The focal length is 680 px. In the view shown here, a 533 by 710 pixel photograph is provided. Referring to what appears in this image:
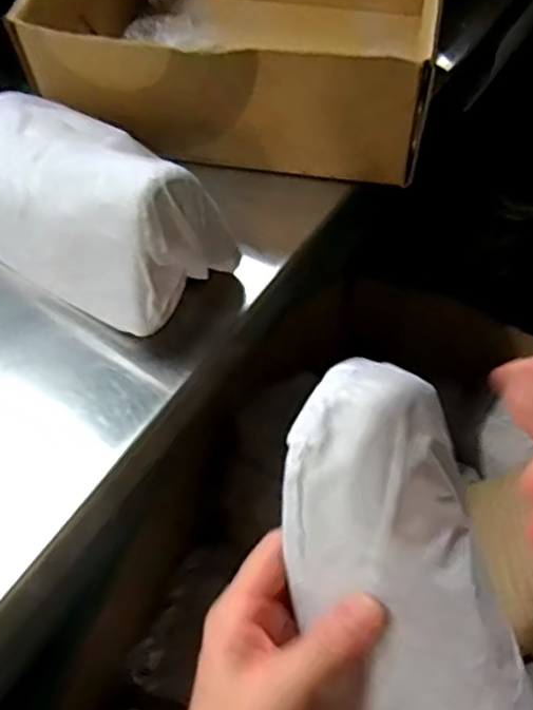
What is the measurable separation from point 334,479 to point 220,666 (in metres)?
0.093

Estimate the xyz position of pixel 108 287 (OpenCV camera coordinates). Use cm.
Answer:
(-8.7, -3.8, 38.0)

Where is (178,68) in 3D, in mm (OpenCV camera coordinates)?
(-54, -178, 419)

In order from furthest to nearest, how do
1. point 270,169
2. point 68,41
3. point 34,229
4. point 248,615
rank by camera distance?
point 270,169 > point 68,41 > point 34,229 > point 248,615

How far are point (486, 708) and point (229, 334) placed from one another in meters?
0.245

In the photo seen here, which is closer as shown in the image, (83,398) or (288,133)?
(83,398)

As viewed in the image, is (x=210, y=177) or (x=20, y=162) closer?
(x=20, y=162)

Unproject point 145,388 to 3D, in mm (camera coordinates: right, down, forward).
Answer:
(-70, 19, 396)

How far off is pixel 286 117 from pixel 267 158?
38 millimetres

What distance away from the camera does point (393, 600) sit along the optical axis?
0.957ft

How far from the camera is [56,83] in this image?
450mm

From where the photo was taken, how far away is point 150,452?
401 mm

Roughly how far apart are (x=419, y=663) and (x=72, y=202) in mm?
282

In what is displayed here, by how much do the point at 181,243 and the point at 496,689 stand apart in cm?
25.7

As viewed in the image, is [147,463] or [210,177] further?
[210,177]

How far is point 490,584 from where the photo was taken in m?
0.550

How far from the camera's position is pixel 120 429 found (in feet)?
1.283

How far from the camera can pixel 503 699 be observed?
290mm

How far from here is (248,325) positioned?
442 mm

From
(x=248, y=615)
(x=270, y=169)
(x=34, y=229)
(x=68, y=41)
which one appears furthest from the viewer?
(x=270, y=169)

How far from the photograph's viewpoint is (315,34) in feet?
1.906

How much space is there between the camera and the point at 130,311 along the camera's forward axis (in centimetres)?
38.2

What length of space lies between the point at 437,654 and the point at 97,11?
49.3 centimetres
